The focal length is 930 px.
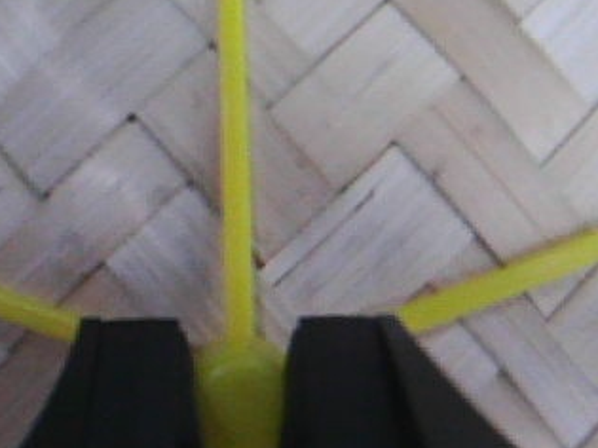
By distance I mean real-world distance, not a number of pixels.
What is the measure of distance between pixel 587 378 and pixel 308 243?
0.046 meters

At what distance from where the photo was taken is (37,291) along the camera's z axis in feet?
0.436

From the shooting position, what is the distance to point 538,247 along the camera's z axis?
5.63 inches

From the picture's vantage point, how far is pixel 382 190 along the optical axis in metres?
0.140

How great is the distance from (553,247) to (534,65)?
2.8cm

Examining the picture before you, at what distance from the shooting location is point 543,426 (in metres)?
0.143

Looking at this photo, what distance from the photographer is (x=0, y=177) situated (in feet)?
0.440

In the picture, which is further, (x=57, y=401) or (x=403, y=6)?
(x=403, y=6)

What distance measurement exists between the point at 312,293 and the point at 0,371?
45 millimetres

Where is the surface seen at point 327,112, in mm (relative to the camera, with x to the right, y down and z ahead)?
(4, -17, 140)

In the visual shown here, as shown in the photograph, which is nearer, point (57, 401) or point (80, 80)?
point (57, 401)

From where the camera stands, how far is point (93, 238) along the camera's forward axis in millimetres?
134

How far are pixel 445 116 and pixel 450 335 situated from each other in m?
0.032

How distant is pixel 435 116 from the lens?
0.466ft

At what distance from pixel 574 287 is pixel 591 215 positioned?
0.011 metres

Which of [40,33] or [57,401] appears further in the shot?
[40,33]

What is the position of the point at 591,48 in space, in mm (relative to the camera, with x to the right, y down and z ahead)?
(46, -28, 149)

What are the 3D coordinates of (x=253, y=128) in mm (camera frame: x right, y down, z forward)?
(-7, -14, 138)

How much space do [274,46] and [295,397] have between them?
5.8 centimetres

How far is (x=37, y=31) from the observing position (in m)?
0.136

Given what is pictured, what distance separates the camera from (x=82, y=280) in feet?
0.436
